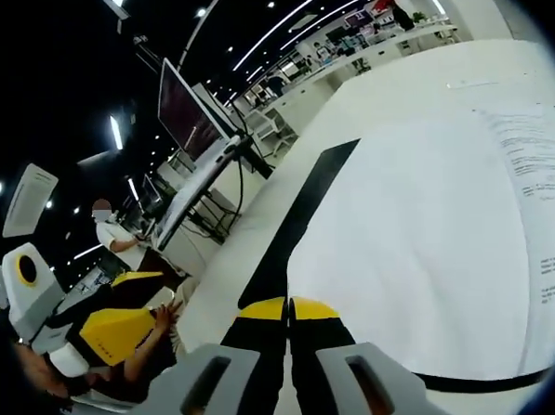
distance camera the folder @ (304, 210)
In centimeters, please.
Estimated at 27.9 cm.
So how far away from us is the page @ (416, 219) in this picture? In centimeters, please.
Around 13.9 cm.
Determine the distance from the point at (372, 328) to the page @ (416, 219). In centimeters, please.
It's about 9.8 cm.
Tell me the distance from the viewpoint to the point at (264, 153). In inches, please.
Looks like 130.8 in.
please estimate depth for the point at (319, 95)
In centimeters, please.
Around 214.4 cm.
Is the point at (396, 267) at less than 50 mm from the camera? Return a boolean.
false
